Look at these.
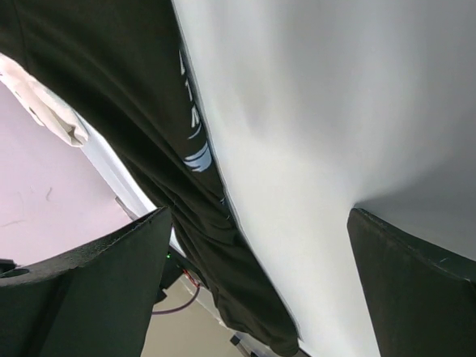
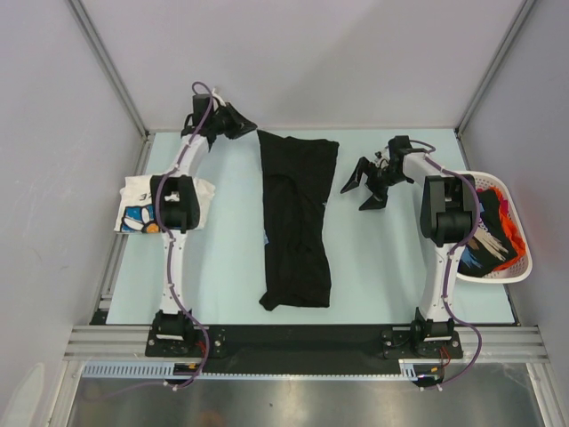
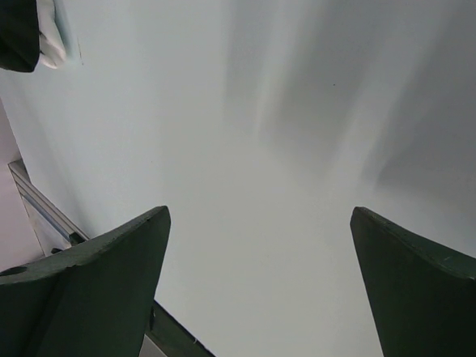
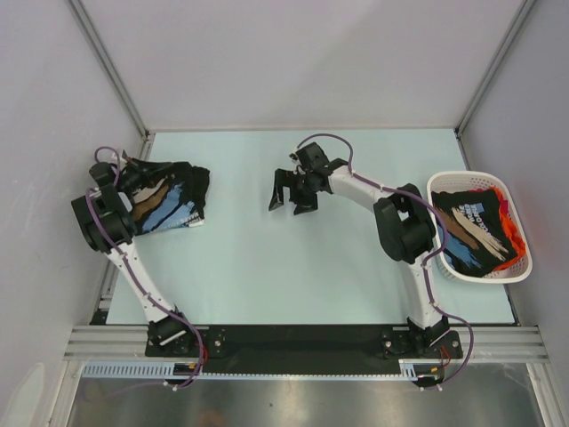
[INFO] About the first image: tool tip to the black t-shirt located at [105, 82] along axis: 8.0 cm
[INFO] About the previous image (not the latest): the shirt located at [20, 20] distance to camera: 24.0 cm
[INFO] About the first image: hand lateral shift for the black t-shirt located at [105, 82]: 9.3 cm to the left
